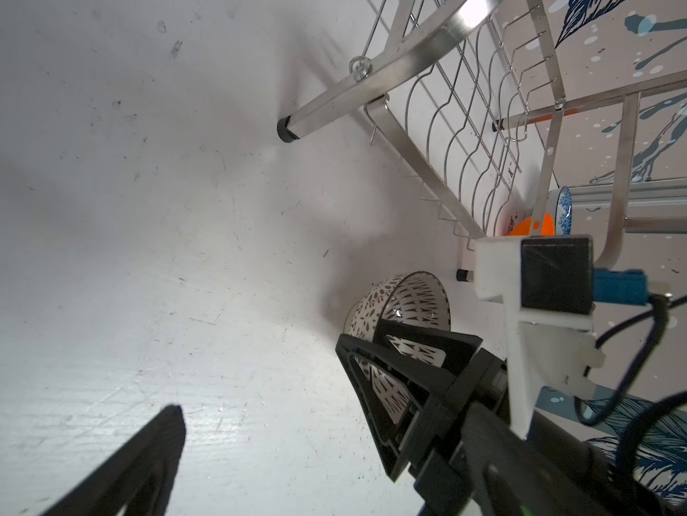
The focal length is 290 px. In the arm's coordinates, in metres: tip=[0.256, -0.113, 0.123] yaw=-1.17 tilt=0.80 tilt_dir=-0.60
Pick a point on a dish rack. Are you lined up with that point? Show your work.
Dish rack: at (431, 44)
Where the gripper would land, going straight down: (197, 330)
Gap right in the image: about 0.054 m
Gap up in the image: about 0.128 m
Image right, in the arm's axes = (cos(yaw), sin(yaw)) = (cos(-1.17), sin(-1.17)) = (0.390, -0.921)
Image up, in the arm's axes = (-sin(yaw), cos(yaw)) = (0.921, 0.390)
Move = gap right * image right + gap up * image up = 0.054 * (0.390, -0.921) + 0.128 * (0.921, 0.390) = (0.139, 0.000) m
New position = tip + move = (0.256, -0.113) + (0.139, 0.000) = (0.395, -0.113) m
Length of the move = sqrt(0.139^2 + 0.000^2) = 0.139 m
Lined up (within 0.02 m)? 0.139 >= 0.02, so no
